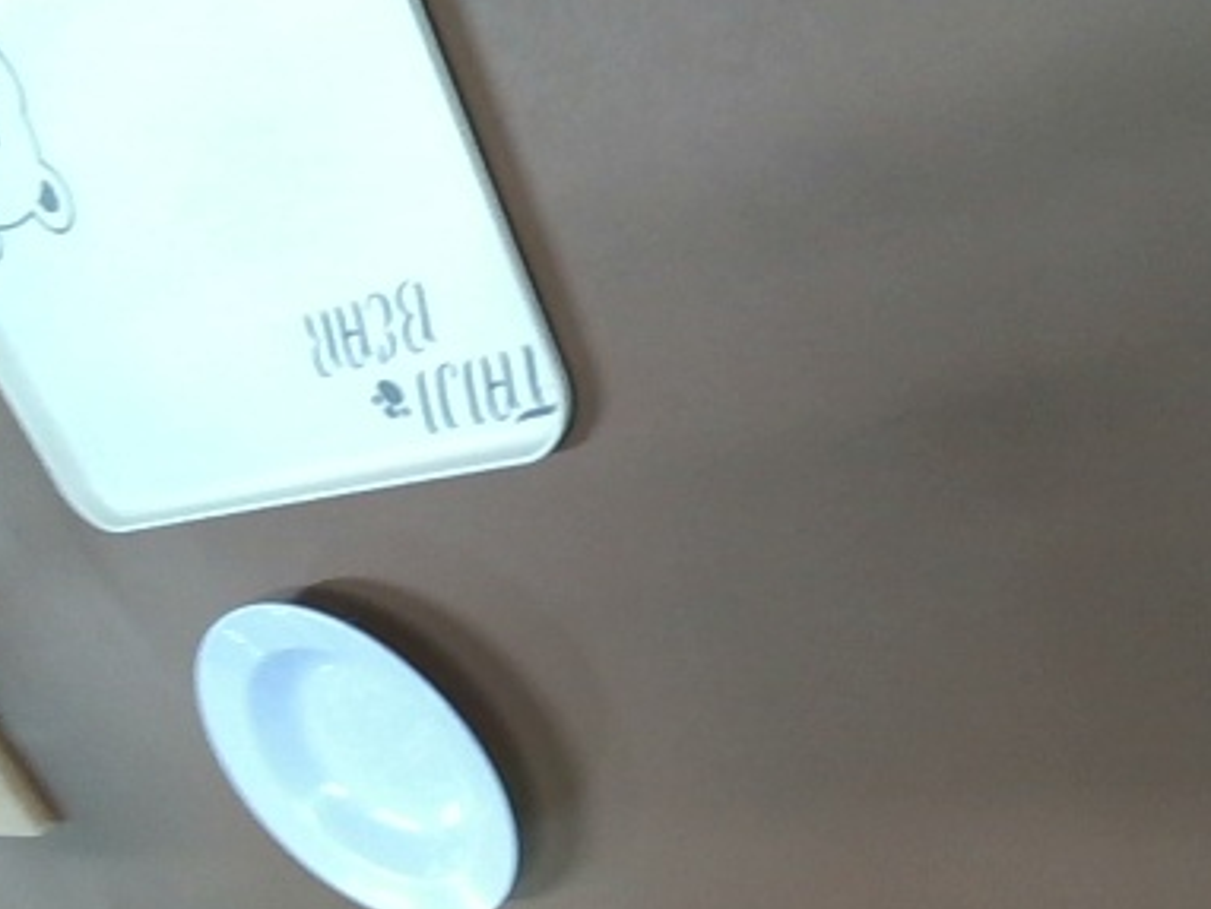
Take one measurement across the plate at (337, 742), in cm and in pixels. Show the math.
True size ≈ 22.0 cm
Edges: (215, 623), (495, 903)
Size in the image = sqrt((495 - 215)^2 + (903 - 623)^2) = 396 px
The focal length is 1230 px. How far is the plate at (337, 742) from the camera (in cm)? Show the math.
Depth = focal length * true size / size in the image = 1230 * 22.0 / 396 = 68.3 cm
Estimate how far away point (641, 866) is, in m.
0.666
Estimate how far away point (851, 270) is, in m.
0.435
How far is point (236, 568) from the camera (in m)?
0.691
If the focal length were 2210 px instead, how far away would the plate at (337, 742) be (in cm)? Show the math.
Depth = focal length * true size / size in the image = 2210 * 22.0 / 396 = 122.8 cm
